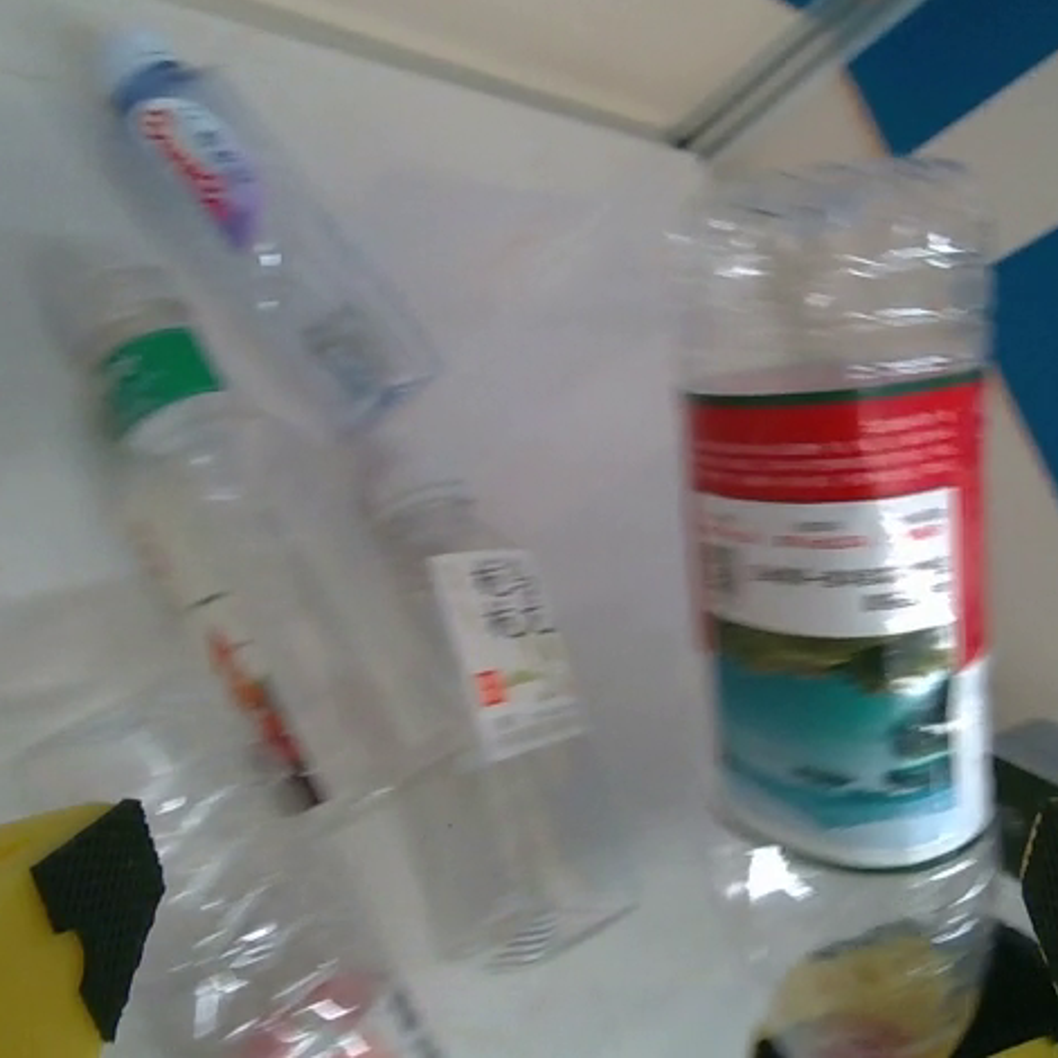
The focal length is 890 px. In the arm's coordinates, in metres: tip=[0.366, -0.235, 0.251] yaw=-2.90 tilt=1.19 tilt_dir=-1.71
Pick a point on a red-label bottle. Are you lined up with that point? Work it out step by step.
Red-label bottle: at (840, 586)
Where the gripper would land, going straight down: (3, 1003)
Offset right in the image ~ 0.059 m
Offset up in the image ~ 0.052 m
Image right, in the arm's axes = (cos(yaw), sin(yaw)) = (cos(-2.90), sin(-2.90)) = (-0.971, -0.239)
Image up, in the arm's axes = (-sin(yaw), cos(yaw)) = (0.239, -0.971)
Move = offset right * image right + offset up * image up = 0.059 * (-0.971, -0.239) + 0.052 * (0.239, -0.971) = (-0.045, -0.065) m
Goal = tip + move = (0.366, -0.235) + (-0.045, -0.065) = (0.321, -0.300) m
Length of the move = sqrt((-0.045)**2 + (-0.065)**2) = 0.079 m
Lined up (within 0.02 m)? 0.079 >= 0.02, so no
